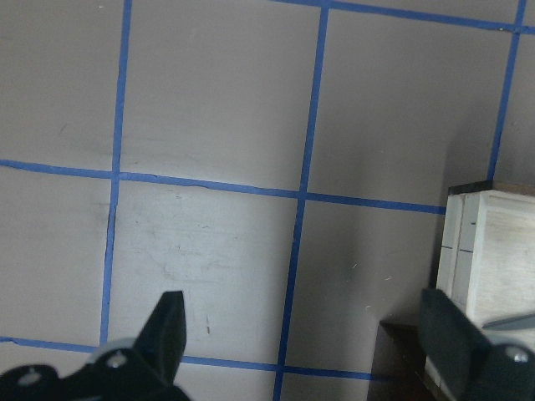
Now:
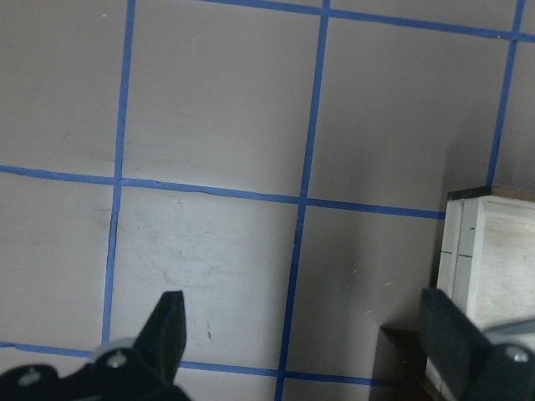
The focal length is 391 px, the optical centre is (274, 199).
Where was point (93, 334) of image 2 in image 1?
[91, 329]
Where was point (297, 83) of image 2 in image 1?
[296, 76]
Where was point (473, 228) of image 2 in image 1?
[474, 223]
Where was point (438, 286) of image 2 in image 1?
[438, 283]
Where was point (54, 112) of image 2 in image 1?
[51, 105]
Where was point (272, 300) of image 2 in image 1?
[271, 295]
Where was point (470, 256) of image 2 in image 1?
[470, 251]
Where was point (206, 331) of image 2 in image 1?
[205, 326]
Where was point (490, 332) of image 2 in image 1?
[490, 327]
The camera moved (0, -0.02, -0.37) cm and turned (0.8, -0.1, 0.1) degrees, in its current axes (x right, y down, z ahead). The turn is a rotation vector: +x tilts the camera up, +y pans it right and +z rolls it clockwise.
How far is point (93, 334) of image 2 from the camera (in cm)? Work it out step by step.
Match in image 1: (91, 329)
Lens distortion: small
Corrected for the turn = (91, 329) rotated by (-0.8, 0.1, -0.1) degrees = (91, 335)
Parallax in x = 91 − 93 = -2 px, too small to triangulate
Depth ≈ 50.7 cm
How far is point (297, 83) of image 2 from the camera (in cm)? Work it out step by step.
Match in image 1: (296, 76)
Lens distortion: small
Corrected for the turn = (296, 76) rotated by (-0.8, 0.1, -0.1) degrees = (296, 82)
Parallax in x = 296 − 297 = -1 px, too small to triangulate
Depth ≈ 48.3 cm
